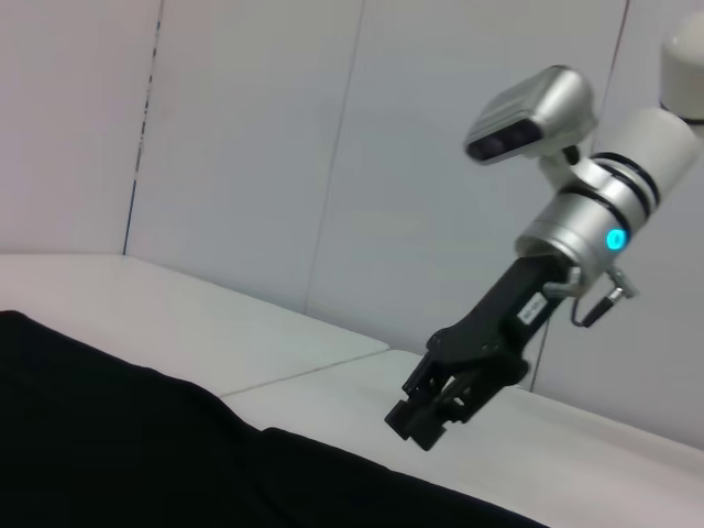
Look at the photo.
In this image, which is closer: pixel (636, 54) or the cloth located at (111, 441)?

Pixel (636, 54) and the cloth located at (111, 441) differ in depth, and the closer of them is the cloth located at (111, 441).

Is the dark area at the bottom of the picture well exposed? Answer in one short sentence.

No, it is so dark that almost no detail shows in it.

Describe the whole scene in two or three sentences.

A silver and black robot arm with a gripper reaches in from the upper right over a white surface, with a camera-like device mounted on it. Pale panels with visible seams stand behind it. A large black shape, which looks like fabric, fills the lower left.

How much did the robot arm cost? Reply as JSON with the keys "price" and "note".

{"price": null, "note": "The photo does not show what the robot arm cost."}

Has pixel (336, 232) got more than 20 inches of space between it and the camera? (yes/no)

yes

